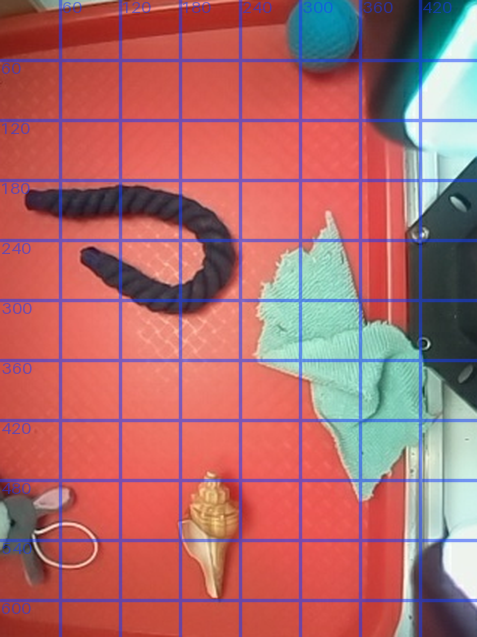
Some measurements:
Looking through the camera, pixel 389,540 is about 10.2 in away.
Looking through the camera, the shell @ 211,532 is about 10.0 in away.
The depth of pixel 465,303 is 9.5 in.
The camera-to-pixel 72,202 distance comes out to 11.3 in.
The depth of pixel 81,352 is 11.6 in.
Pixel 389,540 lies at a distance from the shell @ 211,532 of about 3.8 in.
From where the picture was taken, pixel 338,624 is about 10.7 in away.
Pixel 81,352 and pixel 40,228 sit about 3.1 in from each other.
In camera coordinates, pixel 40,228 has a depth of 11.8 in.
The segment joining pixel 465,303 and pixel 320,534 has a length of 5.9 in.
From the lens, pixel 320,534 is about 10.8 in away.
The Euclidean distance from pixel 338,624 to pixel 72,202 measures 11.3 in.
